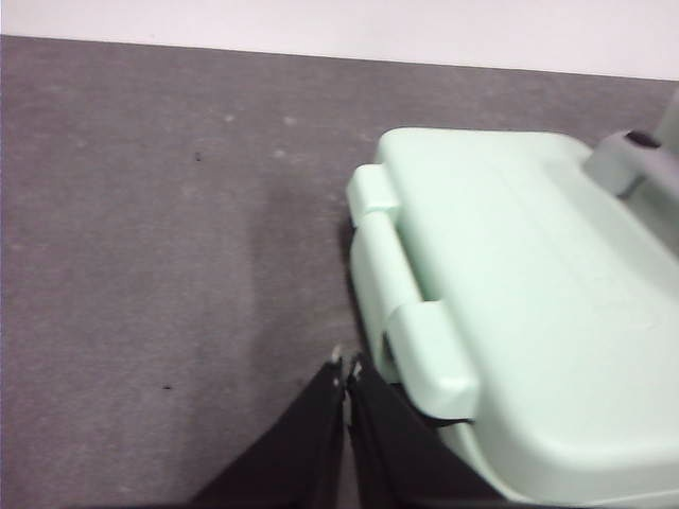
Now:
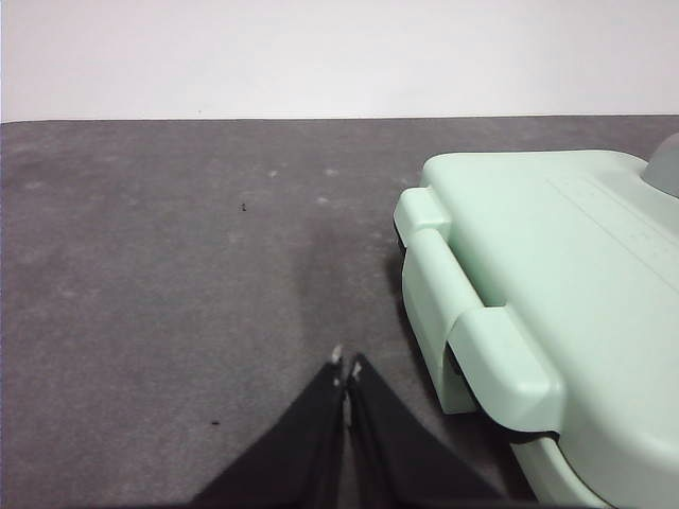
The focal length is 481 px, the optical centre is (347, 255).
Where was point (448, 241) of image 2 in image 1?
[395, 224]
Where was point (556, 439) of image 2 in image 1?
[469, 425]
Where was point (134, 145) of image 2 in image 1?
[79, 73]
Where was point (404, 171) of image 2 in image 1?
[364, 124]
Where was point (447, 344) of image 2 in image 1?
[384, 330]
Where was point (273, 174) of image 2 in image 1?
[229, 119]
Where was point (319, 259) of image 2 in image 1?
[274, 220]
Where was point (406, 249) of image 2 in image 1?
[356, 229]
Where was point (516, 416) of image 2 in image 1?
[435, 405]
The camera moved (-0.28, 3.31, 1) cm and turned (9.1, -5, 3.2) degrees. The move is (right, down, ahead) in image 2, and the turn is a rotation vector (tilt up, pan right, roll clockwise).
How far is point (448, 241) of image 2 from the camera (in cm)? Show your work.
Same point in image 1: (395, 224)
Lens distortion: small
Without the rotation = (395, 224) rotated by (-9.1, 5, -3.2) degrees = (438, 297)
Disparity in y = 297 - 241 = 56 px
Pixels from centre = 297 - 255 = 42 px
Depth = (focal length * move down - pixels from centre * move ahead) / disparity = (481 * 3.31 - 42 * 1) / 56 = (1592.11 - 42) / 56 = 1550.11 / 56 = 27.7 cm
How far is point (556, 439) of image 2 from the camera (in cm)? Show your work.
Same point in image 1: (469, 425)
Lens distortion: small
Without the rotation = (469, 425) rotated by (-9.1, 5, -3.2) degrees = (538, 514)
Disparity in y = 514 - 439 = 75 px
Pixels from centre = 514 - 255 = 259 px
Depth = (focal length * move down - pixels from centre * move ahead) / disparity = (481 * 3.31 - 259 * 1) / 75 = (1592.11 - 259) / 75 = 1333.11 / 75 = 17.8 cm
